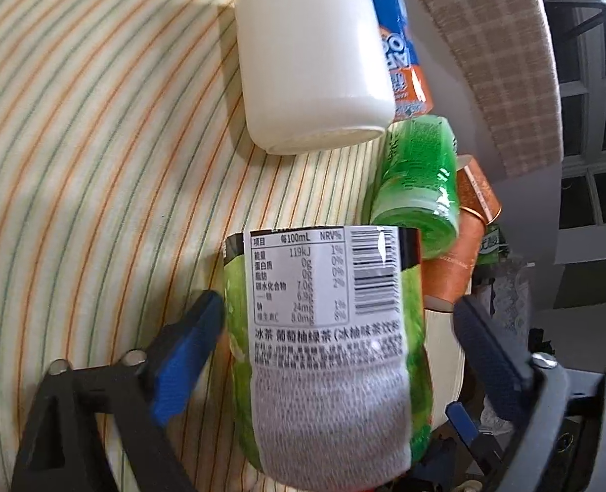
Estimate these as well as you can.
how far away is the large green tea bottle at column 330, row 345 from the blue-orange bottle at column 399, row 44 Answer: About 18.4 centimeters
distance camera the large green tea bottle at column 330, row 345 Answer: About 8.5 centimeters
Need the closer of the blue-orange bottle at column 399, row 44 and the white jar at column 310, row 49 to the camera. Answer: The white jar
